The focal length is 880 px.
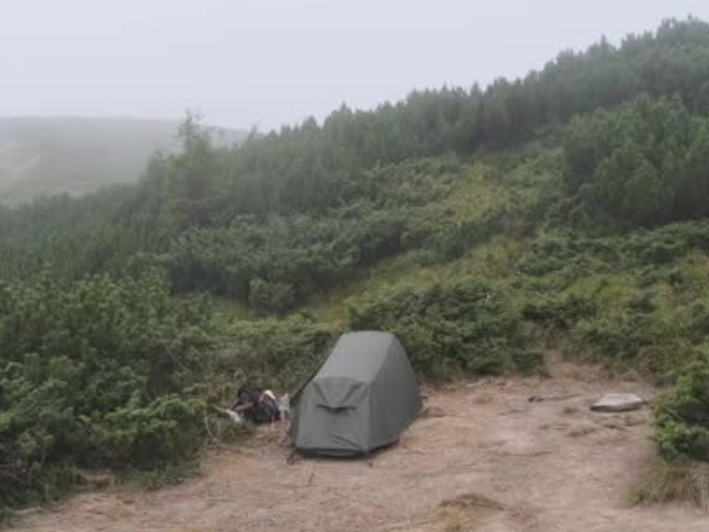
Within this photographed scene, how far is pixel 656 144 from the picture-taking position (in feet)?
60.5

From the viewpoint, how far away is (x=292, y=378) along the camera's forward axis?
45.8ft

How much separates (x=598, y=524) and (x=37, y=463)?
6.04 m

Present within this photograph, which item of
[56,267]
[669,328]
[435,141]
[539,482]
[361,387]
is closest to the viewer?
[539,482]

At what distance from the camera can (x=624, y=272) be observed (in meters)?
15.9

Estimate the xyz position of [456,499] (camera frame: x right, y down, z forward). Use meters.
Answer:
(1.05, 2.39, 9.03)

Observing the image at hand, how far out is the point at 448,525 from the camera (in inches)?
331

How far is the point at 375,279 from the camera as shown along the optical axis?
2197 centimetres

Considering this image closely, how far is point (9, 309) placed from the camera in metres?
12.3

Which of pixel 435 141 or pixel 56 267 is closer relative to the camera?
pixel 56 267

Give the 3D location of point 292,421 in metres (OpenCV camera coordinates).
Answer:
(-0.81, 2.03, 11.40)

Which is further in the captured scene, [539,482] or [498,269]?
[498,269]

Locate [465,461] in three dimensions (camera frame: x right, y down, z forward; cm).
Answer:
(130, 230, 1035)

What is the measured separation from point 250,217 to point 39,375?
16.3 m

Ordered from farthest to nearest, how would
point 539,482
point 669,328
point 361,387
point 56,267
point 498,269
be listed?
point 56,267 > point 498,269 > point 669,328 > point 361,387 > point 539,482

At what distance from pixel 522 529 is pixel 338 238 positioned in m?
15.3

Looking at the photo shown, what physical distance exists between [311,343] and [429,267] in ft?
23.3

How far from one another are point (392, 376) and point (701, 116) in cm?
1181

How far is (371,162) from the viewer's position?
2862 centimetres

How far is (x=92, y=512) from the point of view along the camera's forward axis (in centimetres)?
937

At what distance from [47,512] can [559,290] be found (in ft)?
32.8

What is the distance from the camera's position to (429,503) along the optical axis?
29.9ft
